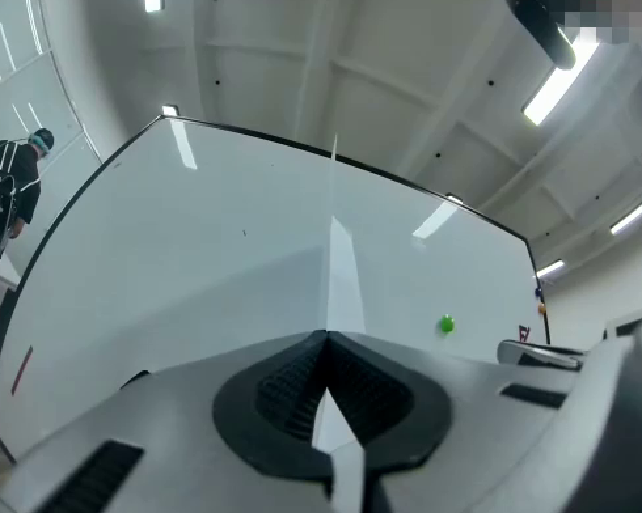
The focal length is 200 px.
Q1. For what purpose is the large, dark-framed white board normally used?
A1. It is normally used for writing or drawing with erasable markers.

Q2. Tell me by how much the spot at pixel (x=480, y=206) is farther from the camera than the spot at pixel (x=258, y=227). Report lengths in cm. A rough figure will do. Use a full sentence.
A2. Relative to the camera, the spot at pixel (x=480, y=206) is deeper than the spot at pixel (x=258, y=227) by 216cm.

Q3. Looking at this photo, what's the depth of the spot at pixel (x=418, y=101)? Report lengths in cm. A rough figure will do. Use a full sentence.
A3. The distance between the lens and the spot at pixel (x=418, y=101) is 172cm.

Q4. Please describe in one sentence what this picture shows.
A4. A wide-angle view shows a large whiteboard with a dark frame behind a grey and black gripper, with a person in dark clothing at the left and bright ceiling lights overhead.

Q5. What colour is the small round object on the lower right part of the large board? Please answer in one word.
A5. Green

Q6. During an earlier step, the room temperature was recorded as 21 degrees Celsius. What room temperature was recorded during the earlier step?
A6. The recorded room temperature was 21 degrees Celsius.

